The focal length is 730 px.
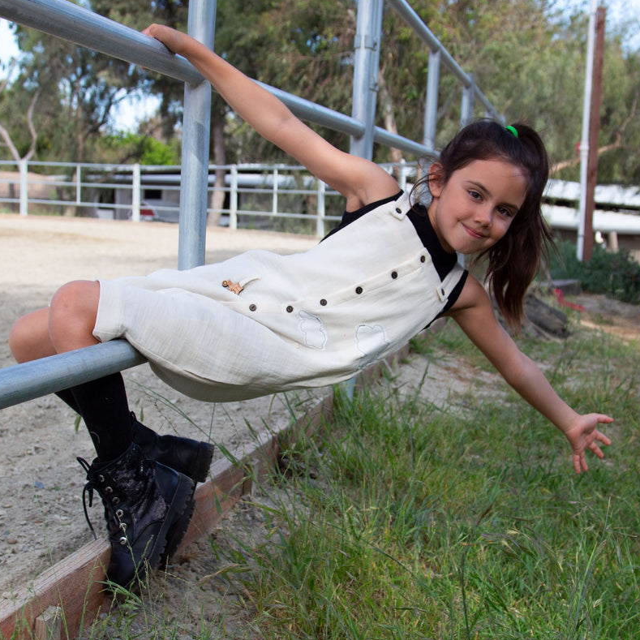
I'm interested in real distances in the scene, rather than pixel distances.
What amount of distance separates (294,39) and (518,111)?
5.17 m

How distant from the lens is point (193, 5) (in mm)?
1418

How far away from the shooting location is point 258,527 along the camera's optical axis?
5.84 feet

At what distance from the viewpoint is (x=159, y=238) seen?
29.8 feet

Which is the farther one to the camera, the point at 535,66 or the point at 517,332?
the point at 535,66

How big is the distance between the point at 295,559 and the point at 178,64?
100 centimetres

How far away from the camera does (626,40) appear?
20069mm

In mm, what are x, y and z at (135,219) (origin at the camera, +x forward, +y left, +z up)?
(13017, 3275, 1789)

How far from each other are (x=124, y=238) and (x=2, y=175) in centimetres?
1982

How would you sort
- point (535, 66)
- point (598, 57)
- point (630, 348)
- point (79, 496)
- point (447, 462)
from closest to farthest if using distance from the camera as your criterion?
point (79, 496) < point (447, 462) < point (630, 348) < point (598, 57) < point (535, 66)

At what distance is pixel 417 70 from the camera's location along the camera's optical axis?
15.2 m

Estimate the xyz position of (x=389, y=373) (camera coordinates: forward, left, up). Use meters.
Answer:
(2.96, -0.28, -0.22)

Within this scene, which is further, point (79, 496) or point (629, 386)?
point (629, 386)

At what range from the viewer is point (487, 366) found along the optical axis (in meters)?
3.93

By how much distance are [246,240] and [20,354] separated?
8.17m

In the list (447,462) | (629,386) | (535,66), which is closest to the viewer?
(447,462)

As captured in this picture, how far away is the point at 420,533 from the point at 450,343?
2.38 m

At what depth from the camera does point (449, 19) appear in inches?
591

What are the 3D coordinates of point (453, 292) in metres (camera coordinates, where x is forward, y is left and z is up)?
(1.68, -0.31, 0.06)

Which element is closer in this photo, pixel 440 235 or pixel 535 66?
pixel 440 235

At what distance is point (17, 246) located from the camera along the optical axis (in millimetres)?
6900

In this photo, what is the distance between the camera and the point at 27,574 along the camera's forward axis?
1.37 metres

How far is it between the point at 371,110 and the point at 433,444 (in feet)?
3.78
